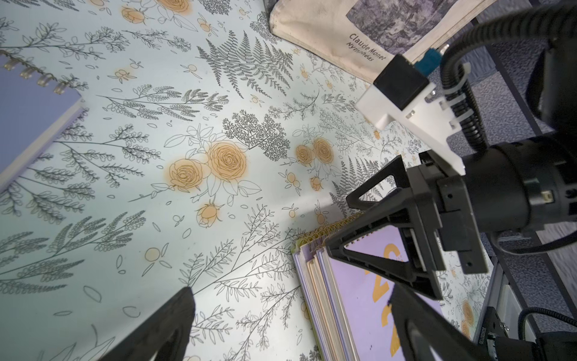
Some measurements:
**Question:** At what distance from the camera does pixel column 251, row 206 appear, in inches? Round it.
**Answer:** About 8 inches

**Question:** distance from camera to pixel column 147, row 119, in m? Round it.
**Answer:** About 0.18 metres

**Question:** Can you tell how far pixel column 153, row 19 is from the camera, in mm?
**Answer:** About 212 millimetres

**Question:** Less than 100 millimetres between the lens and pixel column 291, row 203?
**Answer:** No

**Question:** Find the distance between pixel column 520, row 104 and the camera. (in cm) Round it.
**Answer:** About 50 centimetres

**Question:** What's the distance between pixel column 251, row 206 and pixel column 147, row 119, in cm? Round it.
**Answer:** About 12 centimetres

